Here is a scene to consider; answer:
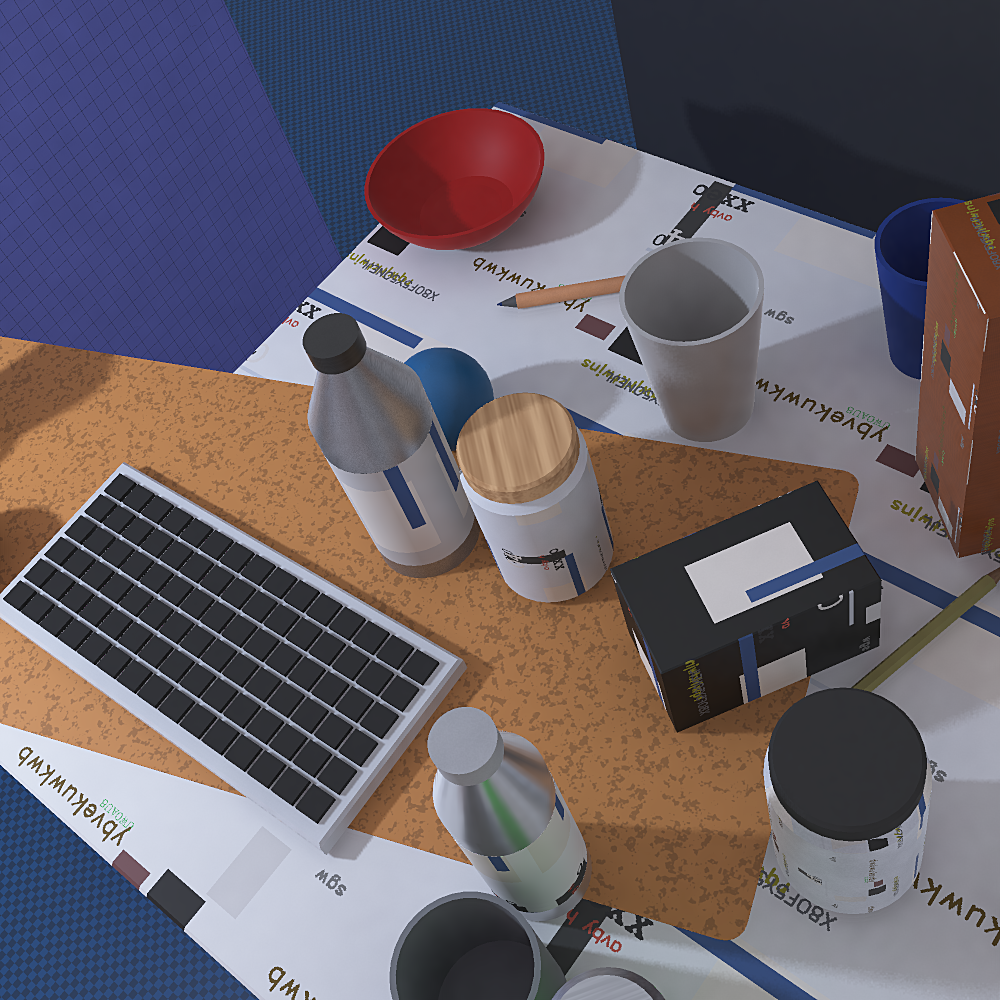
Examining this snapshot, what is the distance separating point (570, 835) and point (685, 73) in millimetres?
739

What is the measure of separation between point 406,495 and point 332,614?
0.099 meters

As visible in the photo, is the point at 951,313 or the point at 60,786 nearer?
the point at 951,313

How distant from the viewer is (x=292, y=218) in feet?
4.583

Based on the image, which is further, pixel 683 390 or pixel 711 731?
pixel 683 390

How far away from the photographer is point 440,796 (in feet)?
1.853

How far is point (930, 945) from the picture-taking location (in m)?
0.610

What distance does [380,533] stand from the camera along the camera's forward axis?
754mm

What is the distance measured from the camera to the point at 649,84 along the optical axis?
1.157m

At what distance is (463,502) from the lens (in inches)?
30.15

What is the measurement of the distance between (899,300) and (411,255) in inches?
14.58

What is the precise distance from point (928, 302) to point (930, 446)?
0.333ft

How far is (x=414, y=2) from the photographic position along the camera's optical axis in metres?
2.289

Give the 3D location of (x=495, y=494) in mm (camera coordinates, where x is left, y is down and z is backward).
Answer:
(2, -3, -670)

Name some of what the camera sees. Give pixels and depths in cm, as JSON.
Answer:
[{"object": "jar", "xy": [535, 496], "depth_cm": 66.9}, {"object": "cup", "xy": [695, 309], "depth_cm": 78.8}]

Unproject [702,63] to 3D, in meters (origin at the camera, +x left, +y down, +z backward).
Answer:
(-0.171, -0.370, -1.093)

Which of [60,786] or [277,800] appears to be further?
[60,786]

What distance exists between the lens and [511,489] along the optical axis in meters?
0.664
